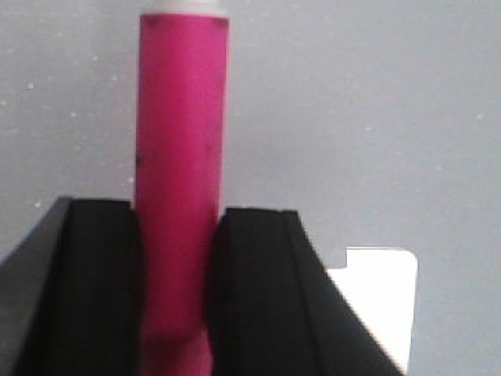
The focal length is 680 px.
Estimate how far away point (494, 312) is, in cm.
14.8
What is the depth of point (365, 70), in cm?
13.7
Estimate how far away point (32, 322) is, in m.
0.081
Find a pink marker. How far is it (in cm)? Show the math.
Position in the image: (182, 77)
Endpoints: (141, 225), (214, 228)
Size in pixels = √((214 − 141)² + (228 − 225)²) = 73 px
Physical size ≈ 1.2 cm
Depth = focal length × physical size ÷ size in pixels = 680 × 1.2 ÷ 73 = 11.2 cm
